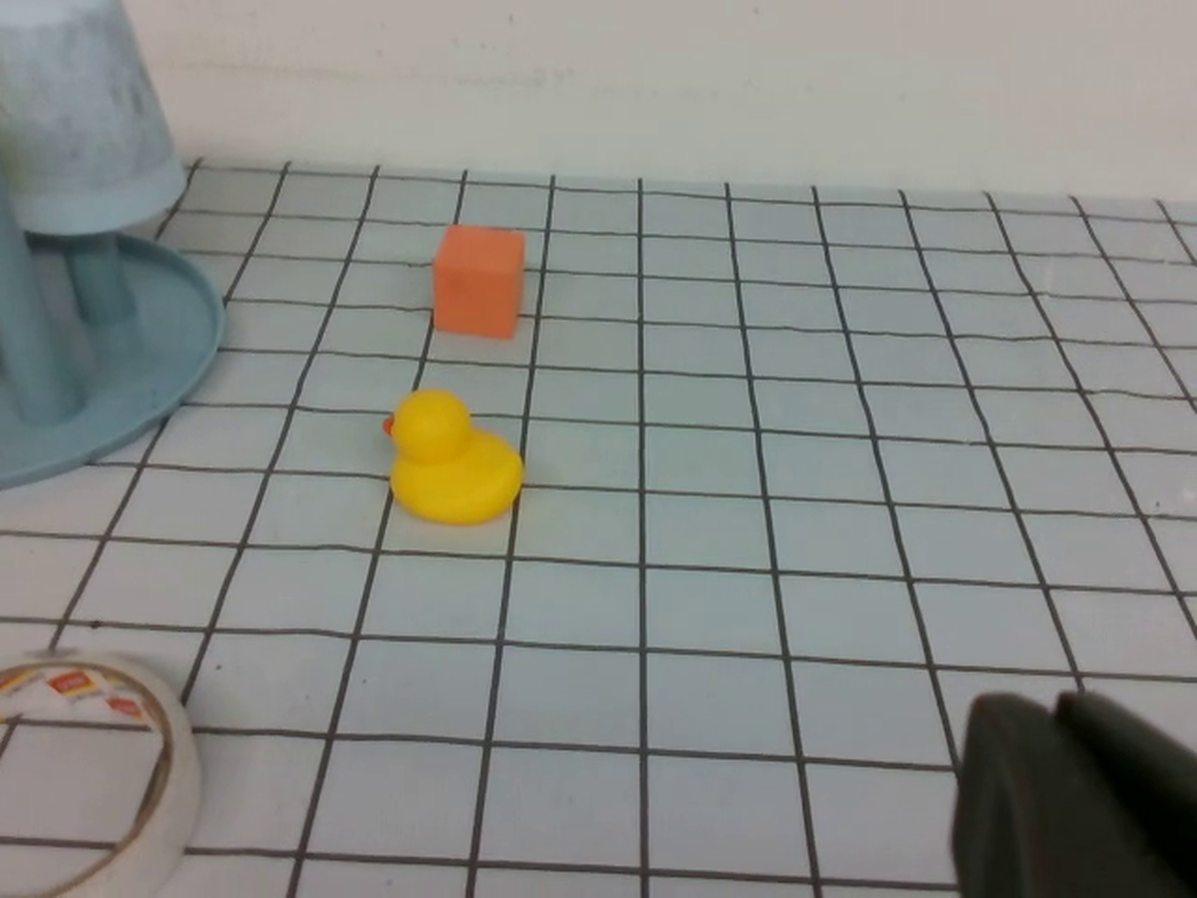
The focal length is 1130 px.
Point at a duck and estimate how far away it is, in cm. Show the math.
Position in the image: (455, 476)
Opposite edges: (390, 416), (499, 516)
Size in the image = √((499 - 390)² + (516 - 416)²) = 148 px
True size ≈ 5.2 cm
Distance = focal length × true size / size in the image = 1130 × 5.2 / 148 = 39.7 cm
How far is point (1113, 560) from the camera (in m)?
0.406
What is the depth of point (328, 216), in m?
0.552
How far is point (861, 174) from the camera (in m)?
0.576
